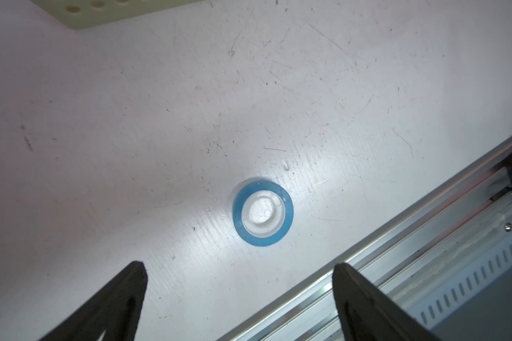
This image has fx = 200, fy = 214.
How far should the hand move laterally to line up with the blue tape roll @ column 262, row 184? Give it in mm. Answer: Right by 18 mm.
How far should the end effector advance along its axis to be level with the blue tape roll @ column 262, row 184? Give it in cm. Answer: 7.8 cm.
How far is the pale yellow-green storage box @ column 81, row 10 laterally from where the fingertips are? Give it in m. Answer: Left by 0.099 m.
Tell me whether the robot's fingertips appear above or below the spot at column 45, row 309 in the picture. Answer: Above.
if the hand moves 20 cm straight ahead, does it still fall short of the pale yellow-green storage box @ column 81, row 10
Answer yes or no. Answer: No.
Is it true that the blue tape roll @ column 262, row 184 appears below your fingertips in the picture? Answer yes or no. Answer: No.
